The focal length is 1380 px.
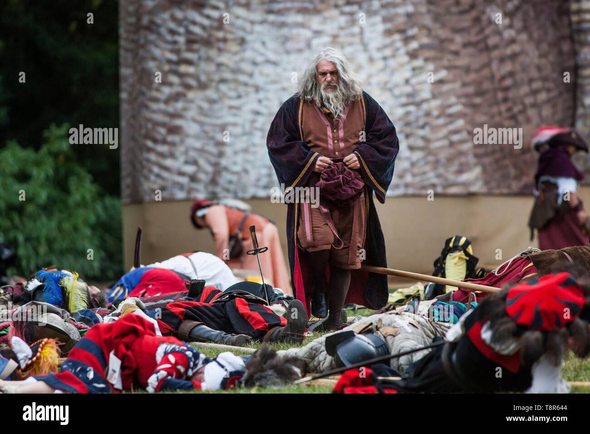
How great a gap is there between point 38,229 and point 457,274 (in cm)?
1241

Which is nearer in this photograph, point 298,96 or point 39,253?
point 298,96

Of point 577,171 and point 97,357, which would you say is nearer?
point 97,357

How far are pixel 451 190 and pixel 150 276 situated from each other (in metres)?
7.67

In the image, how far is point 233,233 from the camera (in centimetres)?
1480

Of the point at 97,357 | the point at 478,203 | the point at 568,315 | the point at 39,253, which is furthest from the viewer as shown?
the point at 39,253

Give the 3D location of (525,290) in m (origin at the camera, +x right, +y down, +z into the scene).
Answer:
(0.81, 0.26, 4.87)

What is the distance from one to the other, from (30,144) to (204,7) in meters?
9.30

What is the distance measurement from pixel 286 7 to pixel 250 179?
2254 millimetres

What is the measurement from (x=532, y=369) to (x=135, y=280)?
6.17 metres

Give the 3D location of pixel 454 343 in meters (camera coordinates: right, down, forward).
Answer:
(0.60, 0.48, 5.26)

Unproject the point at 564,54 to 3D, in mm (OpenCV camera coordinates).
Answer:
(3667, -2205, 18797)

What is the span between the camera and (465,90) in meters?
17.8

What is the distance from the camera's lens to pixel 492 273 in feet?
29.5

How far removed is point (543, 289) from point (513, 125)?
13.8 metres

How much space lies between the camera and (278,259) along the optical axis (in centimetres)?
1434

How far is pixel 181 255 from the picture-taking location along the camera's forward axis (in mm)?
11516

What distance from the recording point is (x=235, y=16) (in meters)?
17.9

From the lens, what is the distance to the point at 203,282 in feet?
32.1

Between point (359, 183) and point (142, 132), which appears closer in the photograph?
point (359, 183)

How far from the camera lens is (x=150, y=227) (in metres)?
18.4

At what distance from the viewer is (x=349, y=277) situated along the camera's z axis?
29.9ft

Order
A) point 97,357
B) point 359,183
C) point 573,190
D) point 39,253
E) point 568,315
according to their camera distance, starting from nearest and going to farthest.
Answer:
1. point 568,315
2. point 97,357
3. point 359,183
4. point 573,190
5. point 39,253
